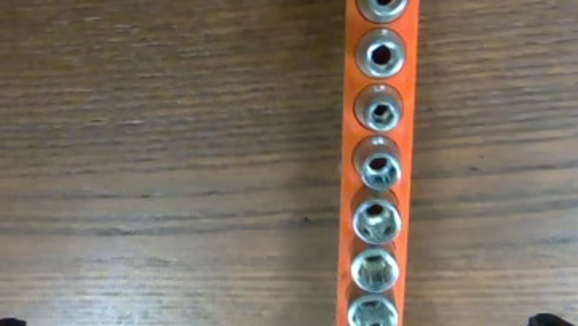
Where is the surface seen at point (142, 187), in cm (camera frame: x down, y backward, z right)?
(0.7, -14.9, -4.2)

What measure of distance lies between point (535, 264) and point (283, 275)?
0.229ft

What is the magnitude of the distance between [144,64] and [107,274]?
67mm

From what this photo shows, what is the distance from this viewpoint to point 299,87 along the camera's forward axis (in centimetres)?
13.5

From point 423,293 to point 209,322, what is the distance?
65mm

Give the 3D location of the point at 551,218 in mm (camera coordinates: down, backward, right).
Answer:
(15, -137, 69)

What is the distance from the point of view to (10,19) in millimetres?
140

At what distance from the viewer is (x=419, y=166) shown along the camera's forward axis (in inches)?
5.42

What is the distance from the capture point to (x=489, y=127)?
132 millimetres

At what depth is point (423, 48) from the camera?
129mm

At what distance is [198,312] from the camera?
15.9 centimetres

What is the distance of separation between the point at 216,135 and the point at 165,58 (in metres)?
0.025

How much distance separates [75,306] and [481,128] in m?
0.133

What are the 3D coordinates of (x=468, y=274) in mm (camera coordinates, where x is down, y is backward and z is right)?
(31, -145, 50)

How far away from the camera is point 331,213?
0.474 ft

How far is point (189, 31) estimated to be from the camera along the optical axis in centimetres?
13.5

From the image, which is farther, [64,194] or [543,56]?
[64,194]

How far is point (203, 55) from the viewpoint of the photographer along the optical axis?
13.6cm

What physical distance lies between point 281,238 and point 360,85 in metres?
0.052

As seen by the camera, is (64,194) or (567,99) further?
(64,194)
